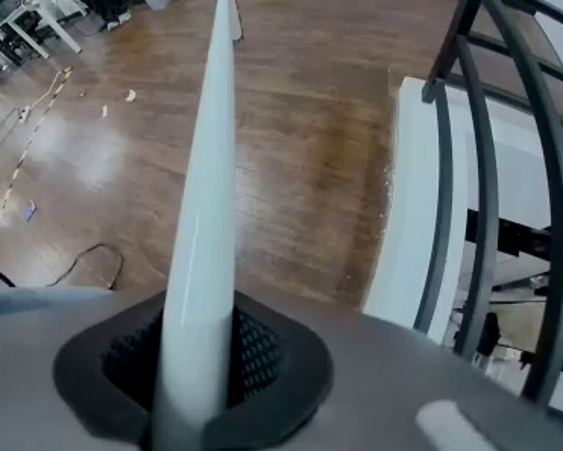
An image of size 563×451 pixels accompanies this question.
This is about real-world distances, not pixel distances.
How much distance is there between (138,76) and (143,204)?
91.5 centimetres

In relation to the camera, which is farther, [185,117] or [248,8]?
[248,8]

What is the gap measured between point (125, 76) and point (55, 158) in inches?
29.65

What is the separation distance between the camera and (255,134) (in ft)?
2.970

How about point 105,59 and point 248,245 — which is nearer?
point 248,245

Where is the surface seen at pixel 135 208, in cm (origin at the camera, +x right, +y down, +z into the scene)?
(-62.0, -4.7, 86.1)

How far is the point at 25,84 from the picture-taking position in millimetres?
1238

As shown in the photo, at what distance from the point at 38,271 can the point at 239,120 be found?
1.339 meters

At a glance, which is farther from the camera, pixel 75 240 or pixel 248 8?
pixel 248 8

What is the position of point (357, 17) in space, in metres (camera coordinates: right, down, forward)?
(0.537, -1.121, 1.019)

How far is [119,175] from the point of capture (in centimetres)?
89.9

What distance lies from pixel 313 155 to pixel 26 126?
93.61 inches

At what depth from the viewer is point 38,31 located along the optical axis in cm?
128.2

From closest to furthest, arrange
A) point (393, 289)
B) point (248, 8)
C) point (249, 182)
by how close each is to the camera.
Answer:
point (393, 289) → point (249, 182) → point (248, 8)

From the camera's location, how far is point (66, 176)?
916mm

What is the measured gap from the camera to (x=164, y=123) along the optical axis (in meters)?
0.944

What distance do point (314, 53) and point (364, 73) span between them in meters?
0.270

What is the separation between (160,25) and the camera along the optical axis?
1.157 metres

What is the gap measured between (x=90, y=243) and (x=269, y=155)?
0.915 metres

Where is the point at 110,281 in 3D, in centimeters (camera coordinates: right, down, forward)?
(-68.8, 28.1, 80.3)

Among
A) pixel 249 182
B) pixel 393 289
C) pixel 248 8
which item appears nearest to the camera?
pixel 393 289

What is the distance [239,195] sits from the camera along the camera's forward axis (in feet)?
2.809

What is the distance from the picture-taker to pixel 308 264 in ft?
2.638
